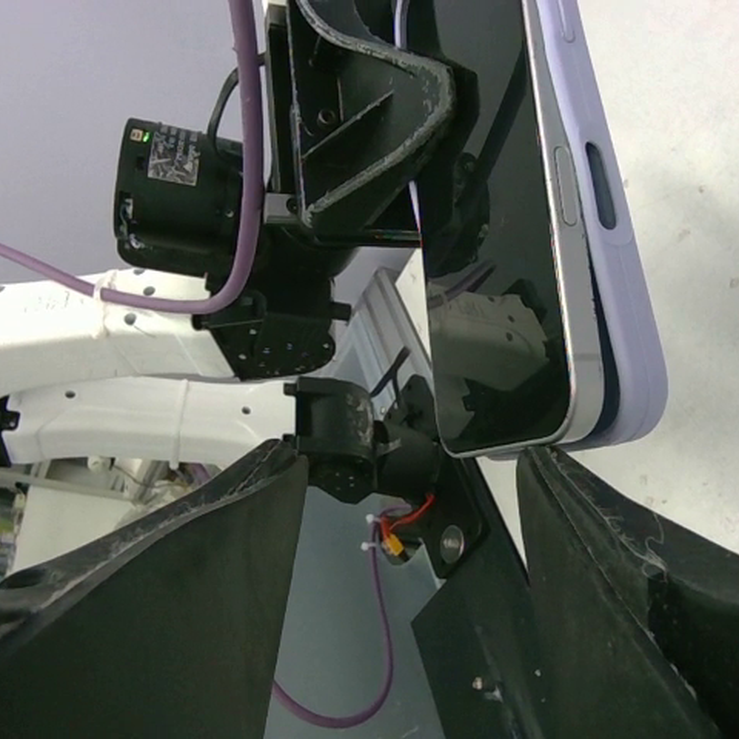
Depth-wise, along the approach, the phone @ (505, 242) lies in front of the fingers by 40 mm.
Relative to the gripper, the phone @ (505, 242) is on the right.
